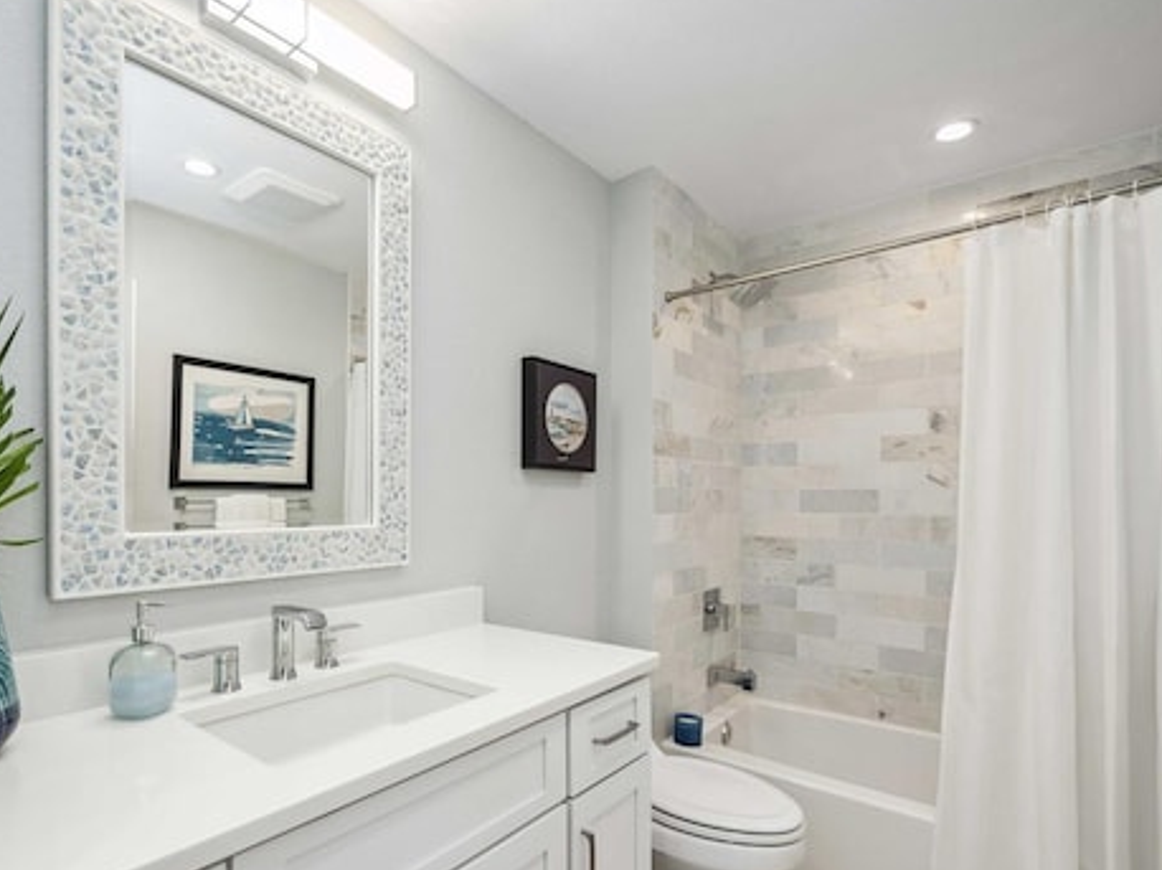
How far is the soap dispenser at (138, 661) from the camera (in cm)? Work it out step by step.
Endpoints: (142, 600), (142, 720)
Physical size: about 19.1 cm
Size in the image = 720 - 600 = 120 px
Focal length: about 630 px
Depth = focal length * physical size / size in the image = 630 * 19.1 / 120 = 100.3 cm
